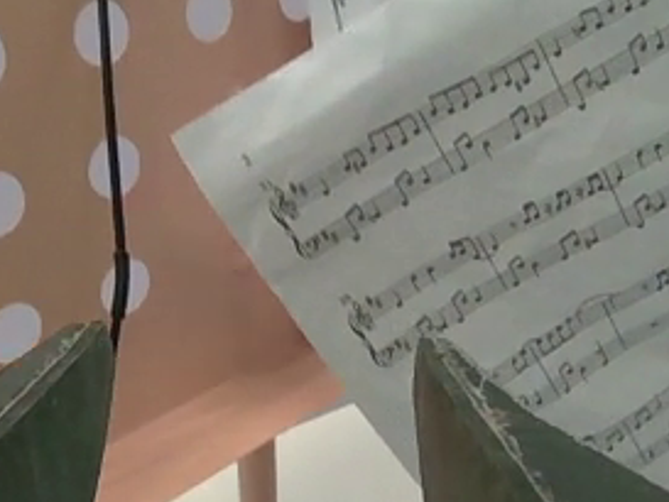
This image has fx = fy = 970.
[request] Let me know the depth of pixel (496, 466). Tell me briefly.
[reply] Pixel (496, 466) sits about 9.3 centimetres away.
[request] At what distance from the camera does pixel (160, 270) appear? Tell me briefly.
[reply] I'd estimate 32.3 centimetres.
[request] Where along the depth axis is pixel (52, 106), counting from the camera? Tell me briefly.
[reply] Around 27.5 centimetres.
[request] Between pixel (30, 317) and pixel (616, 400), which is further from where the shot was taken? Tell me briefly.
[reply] Pixel (616, 400), I'd say.
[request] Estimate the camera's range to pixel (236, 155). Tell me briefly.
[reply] It's roughly 28.1 centimetres from the lens.
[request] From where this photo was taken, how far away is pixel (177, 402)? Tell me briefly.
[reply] 34.5 centimetres from the camera.
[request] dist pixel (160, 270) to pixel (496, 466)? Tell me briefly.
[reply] The distance is about 24.2 centimetres.
